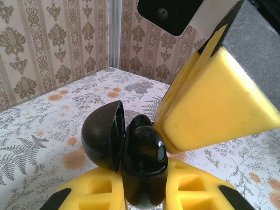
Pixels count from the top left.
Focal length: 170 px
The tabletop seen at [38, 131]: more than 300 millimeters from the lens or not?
Yes.
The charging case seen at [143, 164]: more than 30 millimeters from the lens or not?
Yes.
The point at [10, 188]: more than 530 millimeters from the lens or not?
No.
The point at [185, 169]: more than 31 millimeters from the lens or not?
Yes.
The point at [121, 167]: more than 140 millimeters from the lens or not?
No.
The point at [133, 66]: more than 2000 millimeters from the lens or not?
No.
